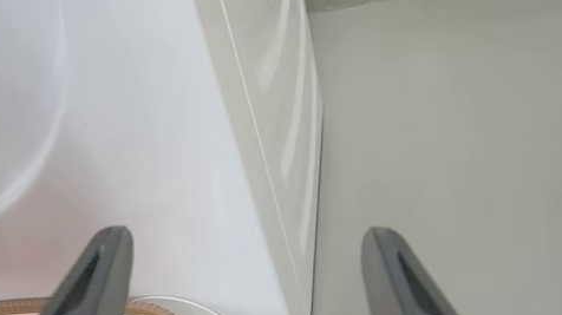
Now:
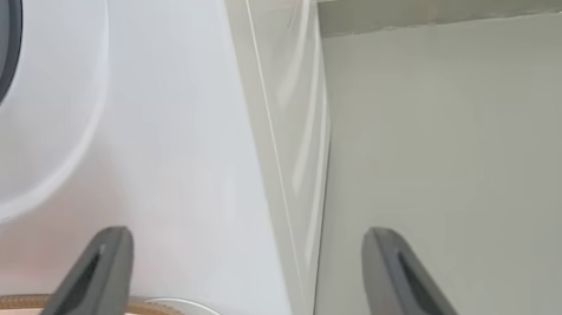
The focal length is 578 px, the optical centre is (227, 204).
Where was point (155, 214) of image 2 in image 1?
[135, 209]
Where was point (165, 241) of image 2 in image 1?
[147, 237]
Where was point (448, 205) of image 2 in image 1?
[447, 181]
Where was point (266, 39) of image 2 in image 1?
[240, 16]
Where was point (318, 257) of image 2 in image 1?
[314, 243]
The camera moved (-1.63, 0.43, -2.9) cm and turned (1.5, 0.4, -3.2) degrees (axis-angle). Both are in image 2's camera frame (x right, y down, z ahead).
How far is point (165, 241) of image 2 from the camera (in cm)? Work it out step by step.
Same point in image 1: (147, 237)
Lens distortion: small
With the camera's turn undone = (147, 237) rotated by (-1.5, -0.4, 3.2) degrees = (141, 248)
Shift in x = 141 - 165 = -24 px
Pixels from centre = 141 - 227 = -86 px
Depth = (focal length * move right - pixels from centre * move ahead) / shift = (578 * (-1.63) - (-86) * (-2.9)) / (-24) = (-942.14 - 249.4) / (-24) = -1191.54 / (-24) = 49.6 cm
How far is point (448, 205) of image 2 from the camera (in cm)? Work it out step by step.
Same point in image 1: (447, 181)
Lens distortion: small
With the camera's turn undone = (447, 181) rotated by (-1.5, -0.4, 3.2) degrees = (443, 208)
Shift in x = 443 - 448 = -5 px, too small to triangulate
Depth ≈ 76.9 cm
